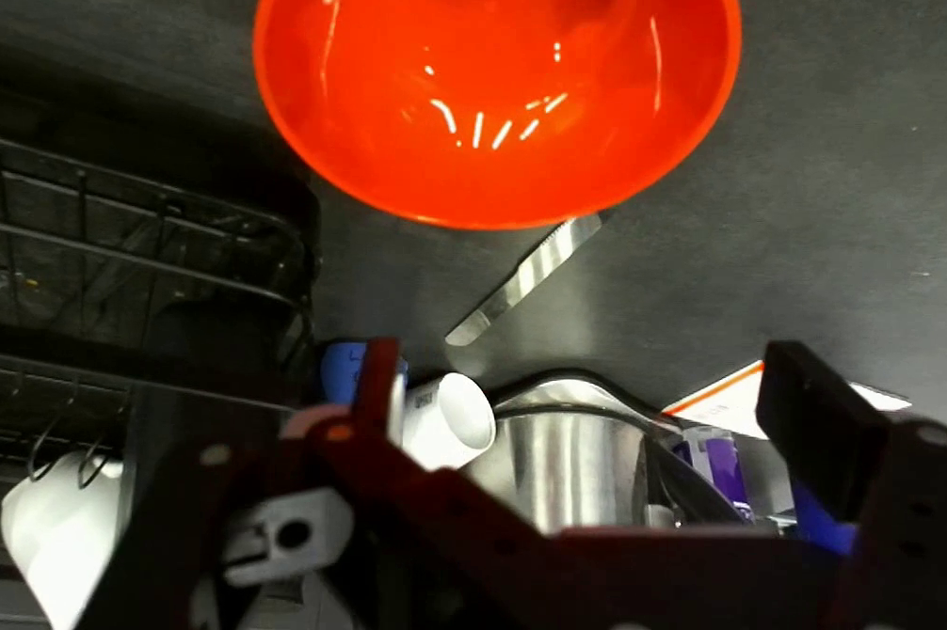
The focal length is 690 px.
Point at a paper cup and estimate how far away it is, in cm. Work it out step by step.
Position in the image: (449, 431)
Endpoints: (427, 384), (463, 464)
Apparent size = √((463 − 427)² + (464 − 384)²) = 88 px
Physical size ≈ 5.5 cm
Depth = focal length × physical size / apparent size = 690 × 5.5 / 88 = 43.1 cm
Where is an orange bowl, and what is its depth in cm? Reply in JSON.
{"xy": [495, 86], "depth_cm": 24.9}
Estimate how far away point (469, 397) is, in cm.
45.0
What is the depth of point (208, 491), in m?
0.098
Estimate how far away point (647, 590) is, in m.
0.079
